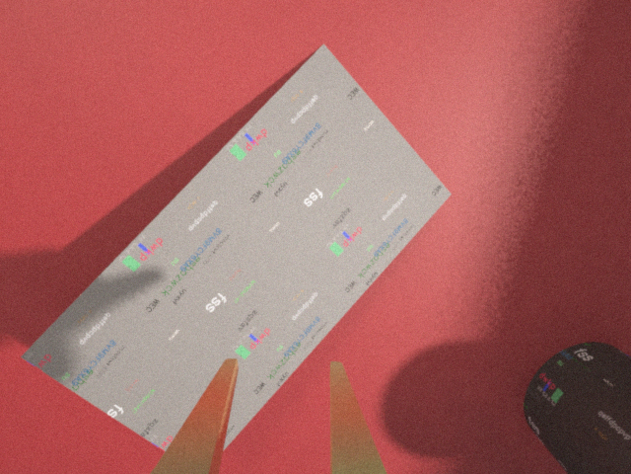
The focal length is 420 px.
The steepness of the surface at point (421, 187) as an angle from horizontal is 12°.
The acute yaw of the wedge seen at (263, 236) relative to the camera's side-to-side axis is 44°.
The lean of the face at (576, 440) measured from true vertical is 1°.
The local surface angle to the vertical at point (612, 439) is 1°.
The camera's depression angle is 72°.
